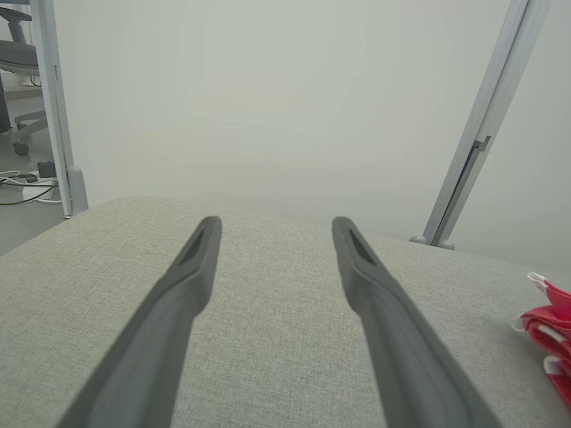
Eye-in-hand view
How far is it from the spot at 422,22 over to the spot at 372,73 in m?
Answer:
0.127 meters.
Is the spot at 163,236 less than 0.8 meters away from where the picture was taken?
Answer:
Yes.
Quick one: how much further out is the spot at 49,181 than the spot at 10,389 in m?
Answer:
1.100 meters.
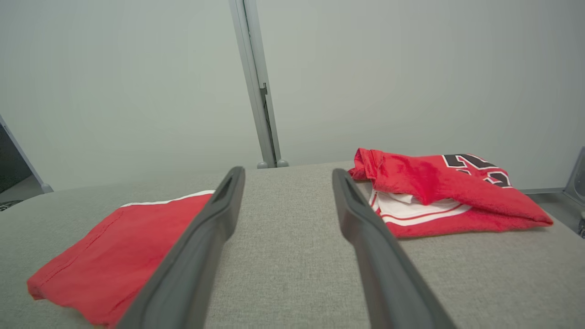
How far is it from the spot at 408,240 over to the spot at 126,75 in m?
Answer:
0.867 meters.
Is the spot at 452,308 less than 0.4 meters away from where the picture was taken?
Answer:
Yes.
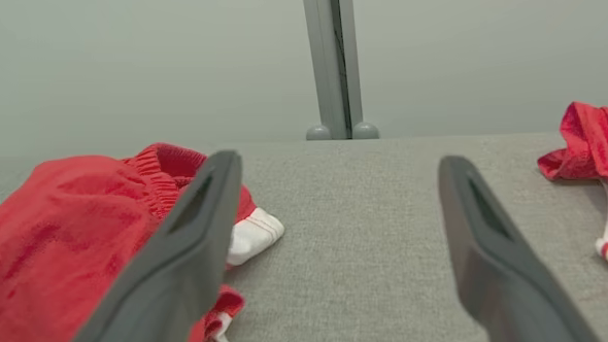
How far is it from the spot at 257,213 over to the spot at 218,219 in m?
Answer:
0.235 meters.
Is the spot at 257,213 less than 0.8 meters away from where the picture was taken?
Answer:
Yes.
